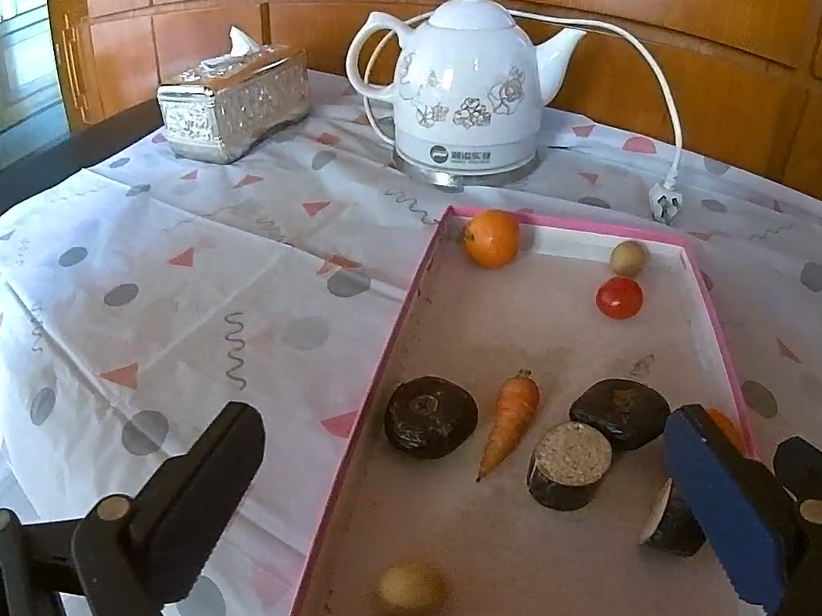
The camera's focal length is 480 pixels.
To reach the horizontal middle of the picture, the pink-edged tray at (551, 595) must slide left.
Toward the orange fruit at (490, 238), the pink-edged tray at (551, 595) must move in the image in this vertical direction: up.
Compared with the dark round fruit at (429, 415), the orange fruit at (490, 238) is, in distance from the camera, farther.
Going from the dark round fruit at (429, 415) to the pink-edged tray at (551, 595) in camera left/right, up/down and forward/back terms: 52mm to the right, 68mm down and 49mm back.
